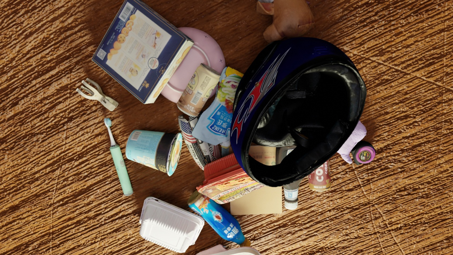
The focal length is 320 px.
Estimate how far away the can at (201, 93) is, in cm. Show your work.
Edge pixels: (211, 68), (185, 114)
Physical span ≈ 12.3 cm
Apparent span = √((211 − 185)² + (114 − 68)²) = 53 px
Depth = focal length × physical span / apparent span = 320 × 12.3 / 53 = 74.3 cm
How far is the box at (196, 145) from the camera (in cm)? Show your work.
Edge pixels: (179, 114), (213, 161)
Physical span ≈ 14.8 cm
Apparent span = √((213 − 179)² + (161 − 114)²) = 58 px
Depth = focal length × physical span / apparent span = 320 × 14.8 / 58 = 81.7 cm
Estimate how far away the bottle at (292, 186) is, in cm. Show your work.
Edge pixels: (283, 147), (296, 208)
Physical span ≈ 16.8 cm
Apparent span = √((296 − 283)² + (208 − 147)²) = 62 px
Depth = focal length × physical span / apparent span = 320 × 16.8 / 62 = 86.7 cm
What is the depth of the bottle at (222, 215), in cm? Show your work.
Edge pixels: (193, 192), (249, 246)
Physical span ≈ 21.7 cm
Apparent span = √((249 − 193)² + (246 − 192)²) = 78 px
Depth = focal length × physical span / apparent span = 320 × 21.7 / 78 = 89.0 cm
